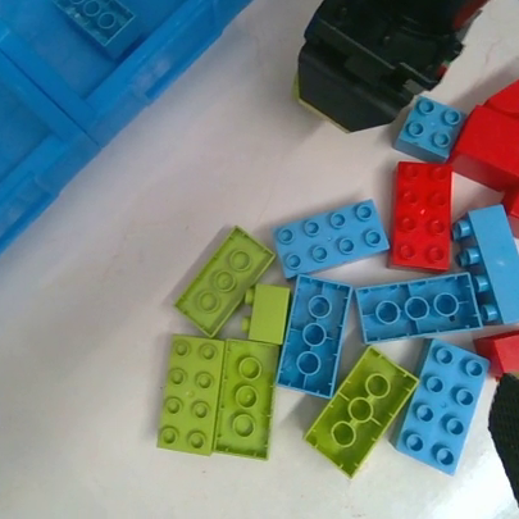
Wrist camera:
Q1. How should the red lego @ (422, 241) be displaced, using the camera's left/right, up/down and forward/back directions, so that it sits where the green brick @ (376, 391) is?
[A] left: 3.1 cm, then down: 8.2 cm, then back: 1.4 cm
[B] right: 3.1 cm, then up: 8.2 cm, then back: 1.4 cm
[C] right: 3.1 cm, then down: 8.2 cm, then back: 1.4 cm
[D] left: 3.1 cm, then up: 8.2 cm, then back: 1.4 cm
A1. [A]

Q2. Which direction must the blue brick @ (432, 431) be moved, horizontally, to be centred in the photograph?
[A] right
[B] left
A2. [B]

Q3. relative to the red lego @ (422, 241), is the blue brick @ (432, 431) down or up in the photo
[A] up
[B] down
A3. [B]

